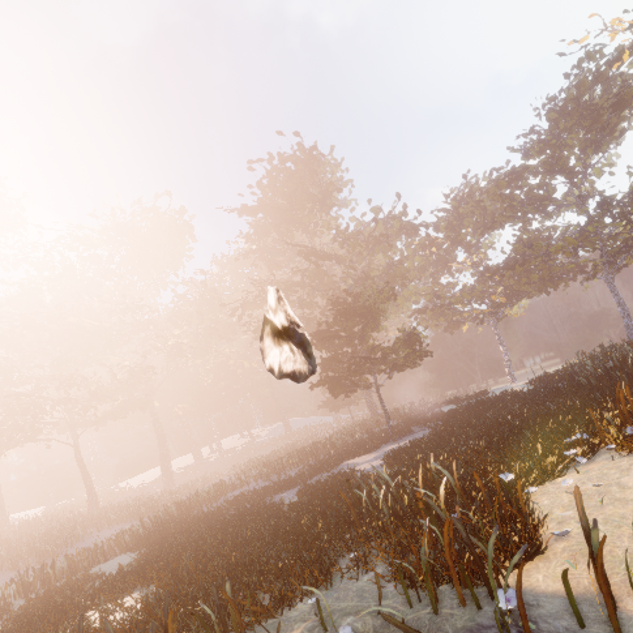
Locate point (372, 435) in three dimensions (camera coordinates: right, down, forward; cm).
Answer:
(369, 784, 2659)

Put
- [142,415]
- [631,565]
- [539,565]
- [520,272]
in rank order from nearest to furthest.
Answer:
[631,565] < [539,565] < [520,272] < [142,415]

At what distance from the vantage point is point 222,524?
15.0 m

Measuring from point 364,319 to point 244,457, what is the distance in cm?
4607

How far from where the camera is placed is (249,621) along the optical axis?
6.27 meters

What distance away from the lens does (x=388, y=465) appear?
14.6 metres

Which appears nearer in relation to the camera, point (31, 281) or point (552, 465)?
point (552, 465)

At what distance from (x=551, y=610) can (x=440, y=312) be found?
42281 mm

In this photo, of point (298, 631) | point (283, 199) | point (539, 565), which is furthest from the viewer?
point (283, 199)

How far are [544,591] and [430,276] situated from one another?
3804cm

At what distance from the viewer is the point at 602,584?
343cm

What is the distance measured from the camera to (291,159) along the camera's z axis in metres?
39.2

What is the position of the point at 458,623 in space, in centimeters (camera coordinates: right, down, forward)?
(162, 349, 441)

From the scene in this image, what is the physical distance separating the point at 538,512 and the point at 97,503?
45129 mm

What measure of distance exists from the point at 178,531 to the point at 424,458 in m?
10.5

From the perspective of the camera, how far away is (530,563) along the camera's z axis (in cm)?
512

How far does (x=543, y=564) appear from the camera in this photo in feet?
16.4

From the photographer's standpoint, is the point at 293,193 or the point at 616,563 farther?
the point at 293,193

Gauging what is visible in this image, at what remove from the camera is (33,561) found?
27425 mm

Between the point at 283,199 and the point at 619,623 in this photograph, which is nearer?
the point at 619,623

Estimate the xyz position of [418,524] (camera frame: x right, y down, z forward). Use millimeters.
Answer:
(1920, 3920, 7487)

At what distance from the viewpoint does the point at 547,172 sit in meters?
30.1

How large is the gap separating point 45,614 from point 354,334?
16.8 m
